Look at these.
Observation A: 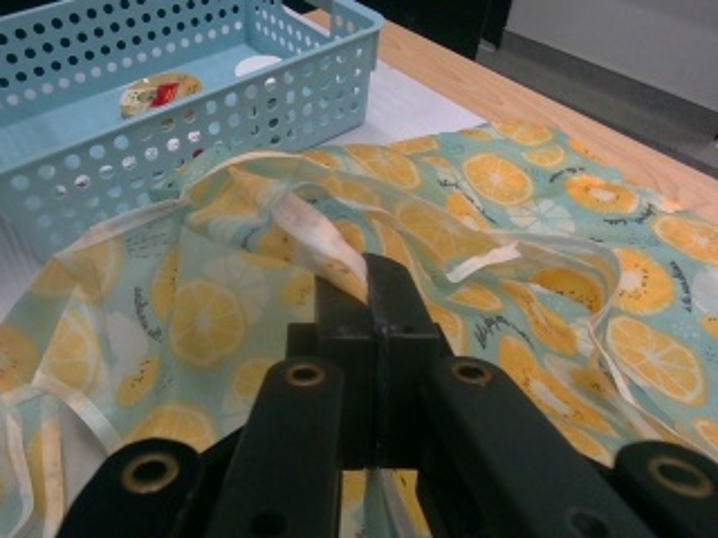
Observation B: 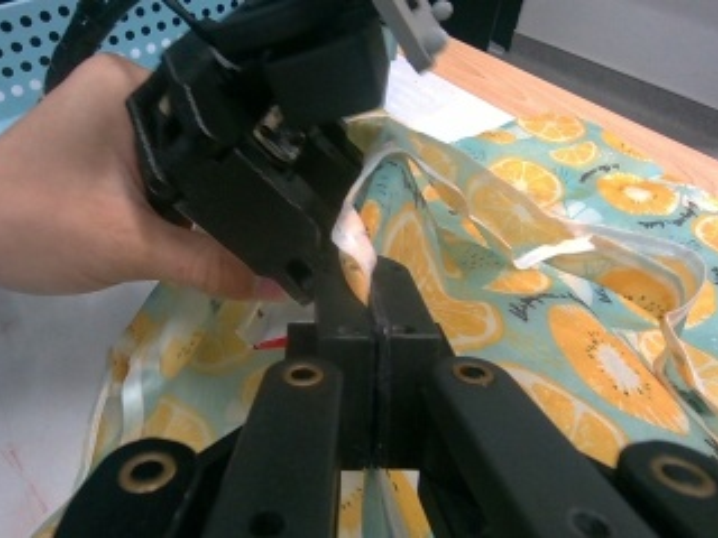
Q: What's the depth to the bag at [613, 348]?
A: about 24.4 centimetres
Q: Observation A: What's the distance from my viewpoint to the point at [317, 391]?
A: about 6.8 centimetres
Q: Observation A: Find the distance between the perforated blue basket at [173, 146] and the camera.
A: about 30.4 centimetres
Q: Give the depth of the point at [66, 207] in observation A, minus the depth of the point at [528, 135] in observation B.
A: -8.3 centimetres
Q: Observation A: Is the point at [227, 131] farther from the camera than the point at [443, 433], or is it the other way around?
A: the point at [227, 131]
